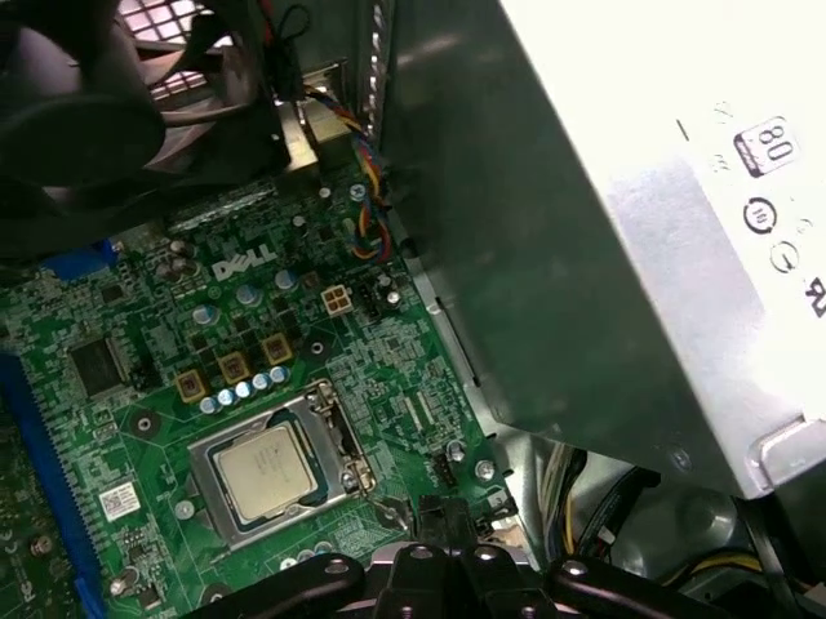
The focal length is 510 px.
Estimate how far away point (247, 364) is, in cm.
20.5
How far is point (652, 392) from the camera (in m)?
0.10
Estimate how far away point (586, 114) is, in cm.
8.6
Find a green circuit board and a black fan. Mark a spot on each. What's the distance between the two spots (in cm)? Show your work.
Green circuit board: at (110, 342), depth ≈ 20.5 cm
Black fan: at (96, 161), depth ≈ 12.5 cm
Difference across the image ≈ 6.6 cm
Depth difference = 20.5 - 12.5 = 8.0 cm
Total distance = √(difference across the image² + depth difference²) = √(6.6² + 8.0²) = 10.4 cm
